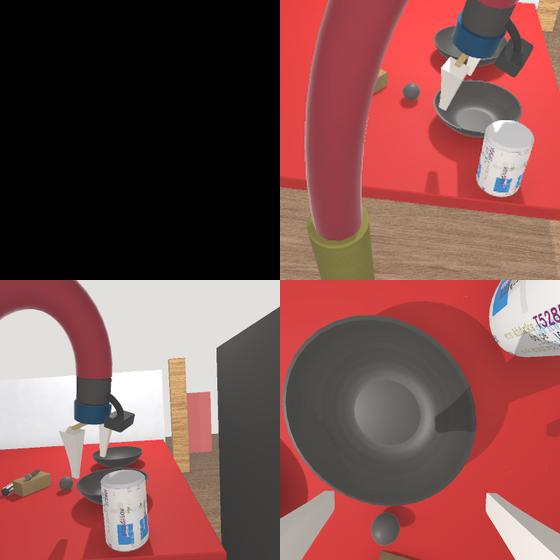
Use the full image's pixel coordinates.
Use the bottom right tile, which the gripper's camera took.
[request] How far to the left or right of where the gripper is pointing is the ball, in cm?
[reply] 3.1 centimeters left to line up with the ball.
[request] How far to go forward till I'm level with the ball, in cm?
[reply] Around 8.7 centimeters to go.
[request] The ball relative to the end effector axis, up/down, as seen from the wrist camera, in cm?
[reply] Looks like 8.4 centimeters down.
